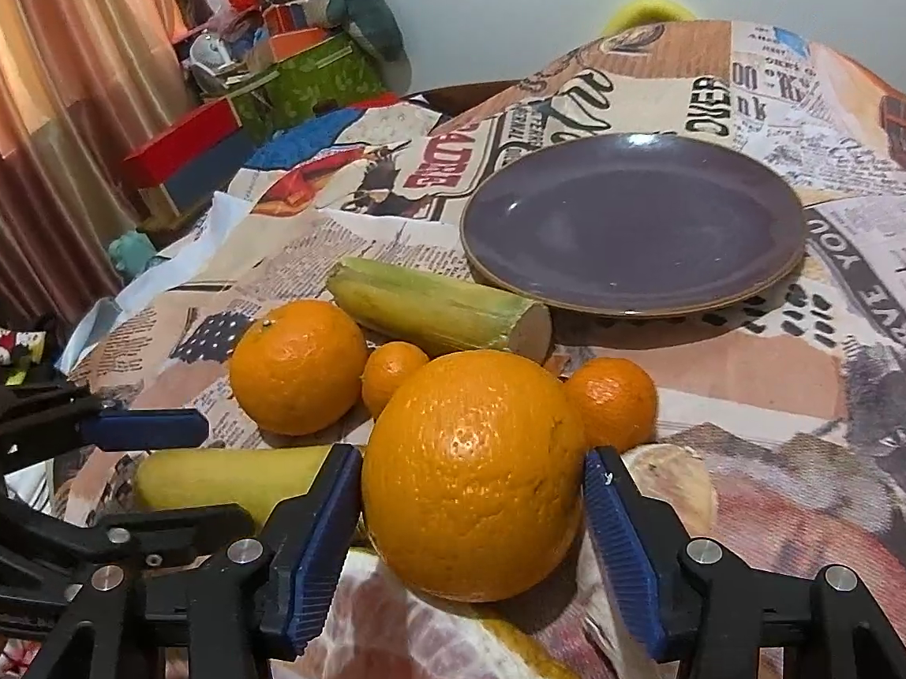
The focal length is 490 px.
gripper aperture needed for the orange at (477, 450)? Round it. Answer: I'd say 0.05 meters.
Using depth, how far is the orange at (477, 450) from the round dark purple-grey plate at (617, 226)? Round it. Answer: About 0.19 meters.
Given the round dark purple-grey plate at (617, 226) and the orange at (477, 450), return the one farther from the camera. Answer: I think the round dark purple-grey plate.
